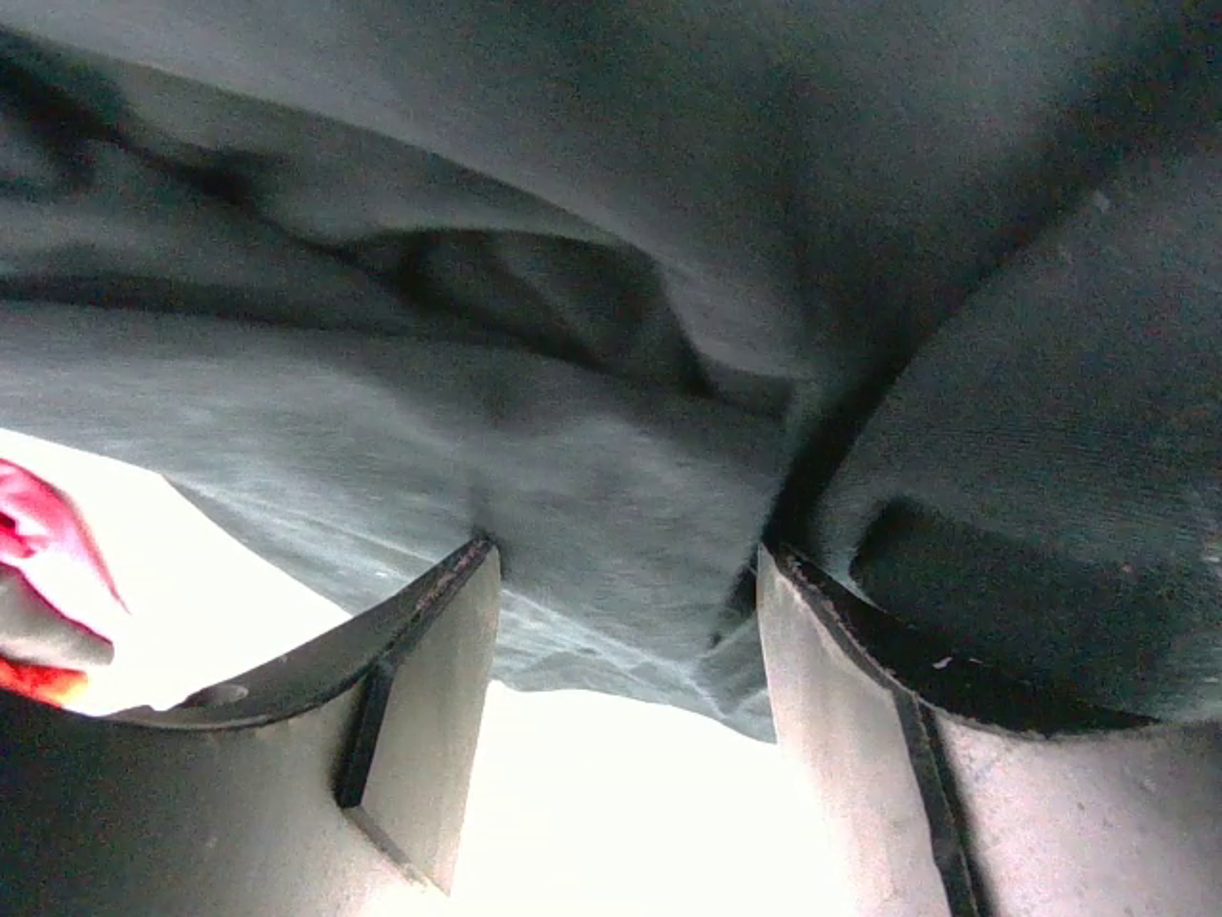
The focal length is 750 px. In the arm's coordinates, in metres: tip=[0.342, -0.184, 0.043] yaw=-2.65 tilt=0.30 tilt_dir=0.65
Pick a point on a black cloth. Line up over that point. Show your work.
Black cloth: at (573, 440)
Spot straight below the gripper: (626, 553)
Error right in the image ≈ -0.011 m
Error up in the image ≈ 0.025 m
Image right, in the arm's axes = (cos(yaw), sin(yaw)) = (cos(-2.65), sin(-2.65)) = (-0.882, -0.472)
Image up, in the arm's axes = (-sin(yaw), cos(yaw)) = (0.472, -0.882)
Move = error right × image right + error up × image up = -0.011 × (-0.882, -0.472) + 0.025 × (0.472, -0.882) = (0.022, -0.017) m
Target = tip + move = (0.342, -0.184) + (0.022, -0.017) = (0.364, -0.201) m
Distance to move = √(0.022² + (-0.017)²) = 0.028 m
Lined up already (within 0.02 m)? 0.028 ≥ 0.02, so no
